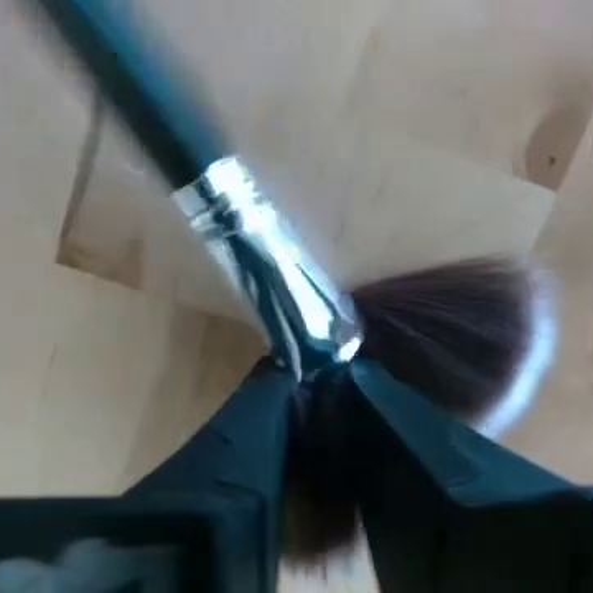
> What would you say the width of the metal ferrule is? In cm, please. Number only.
1.3
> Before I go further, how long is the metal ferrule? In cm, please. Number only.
3.9
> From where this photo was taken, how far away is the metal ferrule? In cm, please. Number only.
9.0
